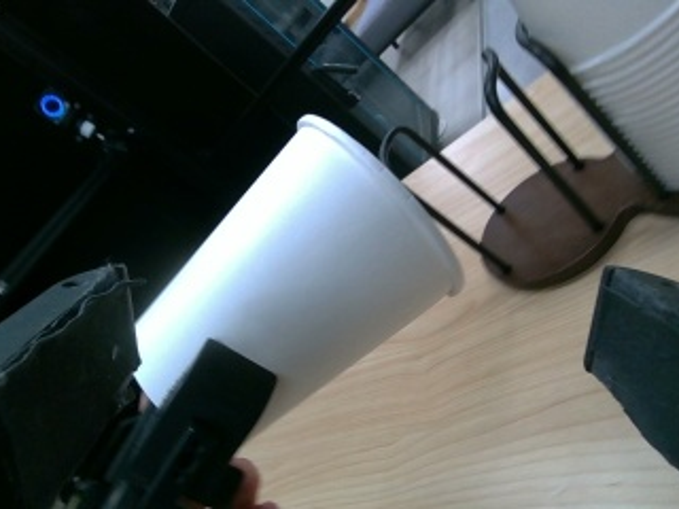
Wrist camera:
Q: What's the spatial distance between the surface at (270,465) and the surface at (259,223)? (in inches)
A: Approximately 15.1 inches.
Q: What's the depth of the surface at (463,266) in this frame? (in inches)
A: Approximately 15.5 inches.
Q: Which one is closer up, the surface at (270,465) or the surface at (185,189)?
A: The surface at (270,465).
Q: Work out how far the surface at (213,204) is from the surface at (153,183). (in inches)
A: Approximately 7.8 inches.
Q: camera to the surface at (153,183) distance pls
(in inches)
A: Approximately 56.8 inches.
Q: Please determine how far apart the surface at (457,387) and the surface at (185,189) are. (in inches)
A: Approximately 52.9 inches.
